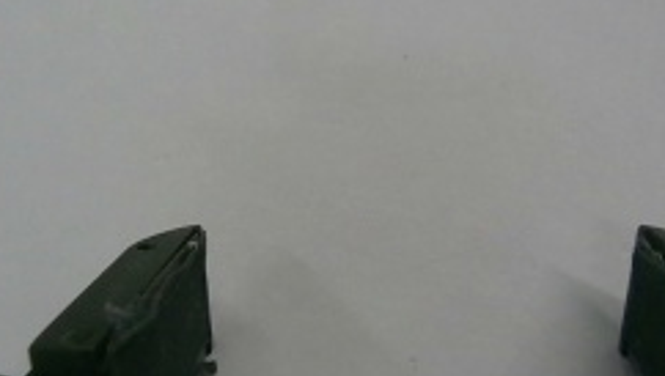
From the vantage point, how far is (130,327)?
0.217 ft

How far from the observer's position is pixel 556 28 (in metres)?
0.15

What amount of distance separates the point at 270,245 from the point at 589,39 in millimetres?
92

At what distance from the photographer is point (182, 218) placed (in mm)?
121

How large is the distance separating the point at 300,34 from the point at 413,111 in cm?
3.5

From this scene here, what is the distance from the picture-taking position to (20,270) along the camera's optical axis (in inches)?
4.58

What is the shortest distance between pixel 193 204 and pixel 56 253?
2.8cm

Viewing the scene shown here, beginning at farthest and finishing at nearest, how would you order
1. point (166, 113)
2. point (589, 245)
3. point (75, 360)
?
point (166, 113)
point (589, 245)
point (75, 360)

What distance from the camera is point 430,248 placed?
11.5 cm

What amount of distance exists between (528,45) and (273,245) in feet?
0.26

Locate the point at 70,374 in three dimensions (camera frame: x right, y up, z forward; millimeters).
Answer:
(-27, -19, 61)

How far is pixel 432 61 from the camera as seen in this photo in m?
0.14

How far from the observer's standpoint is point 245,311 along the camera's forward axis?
110mm

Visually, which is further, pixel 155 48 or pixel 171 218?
pixel 155 48

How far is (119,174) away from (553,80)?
0.322 feet

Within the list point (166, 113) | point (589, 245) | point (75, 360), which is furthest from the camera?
point (166, 113)

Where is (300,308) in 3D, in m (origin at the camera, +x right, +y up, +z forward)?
(-0.006, -0.022, 0.110)

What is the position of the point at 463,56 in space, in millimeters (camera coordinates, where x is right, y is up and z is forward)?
(31, 31, 142)

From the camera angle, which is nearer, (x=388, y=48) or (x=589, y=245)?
(x=589, y=245)

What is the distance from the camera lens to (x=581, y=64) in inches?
5.48

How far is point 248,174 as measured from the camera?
126mm

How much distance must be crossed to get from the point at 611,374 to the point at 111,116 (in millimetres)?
115

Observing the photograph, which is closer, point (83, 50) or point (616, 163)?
point (616, 163)
